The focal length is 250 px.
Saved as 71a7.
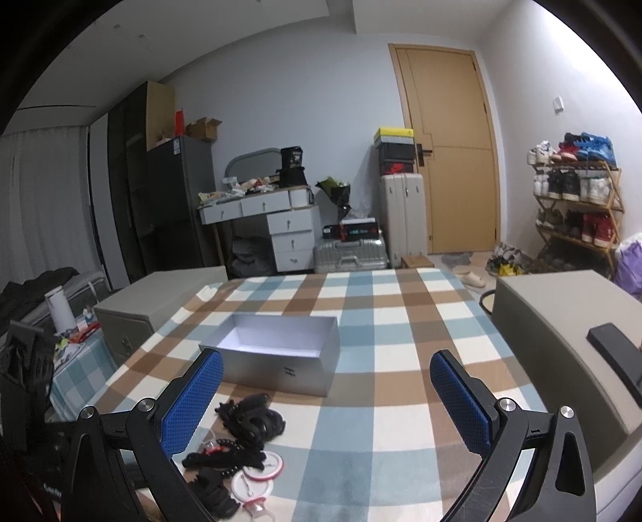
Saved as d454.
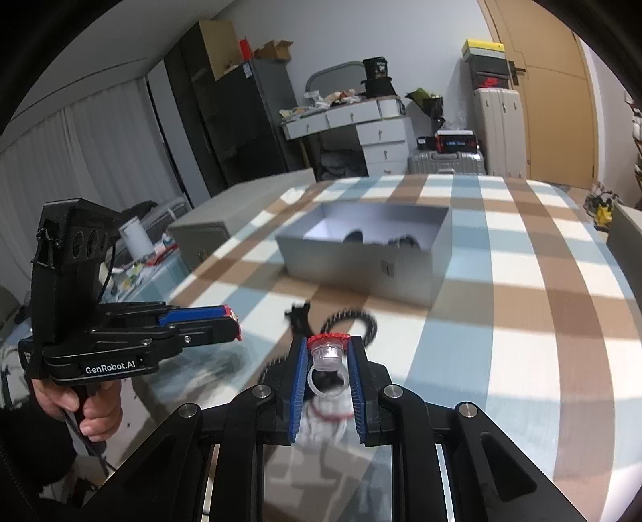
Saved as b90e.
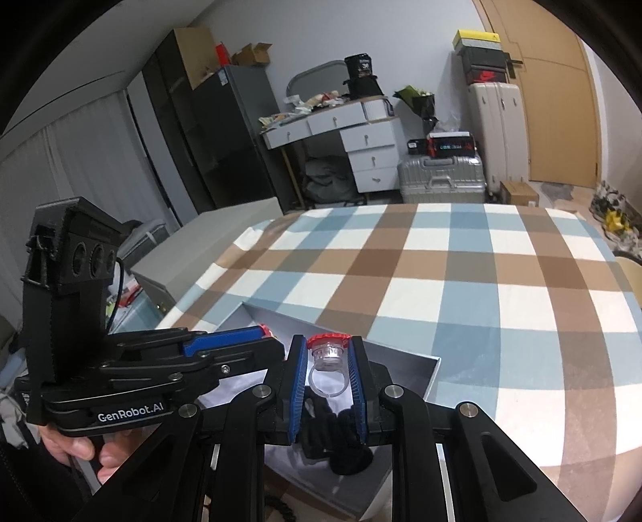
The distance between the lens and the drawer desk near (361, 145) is 4.6 feet.
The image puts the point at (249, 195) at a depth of 6.6 feet.
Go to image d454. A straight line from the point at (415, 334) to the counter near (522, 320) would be 0.3 feet long.
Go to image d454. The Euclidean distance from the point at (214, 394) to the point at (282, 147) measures 6.7 feet.
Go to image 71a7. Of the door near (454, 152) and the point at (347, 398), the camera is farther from the door near (454, 152).
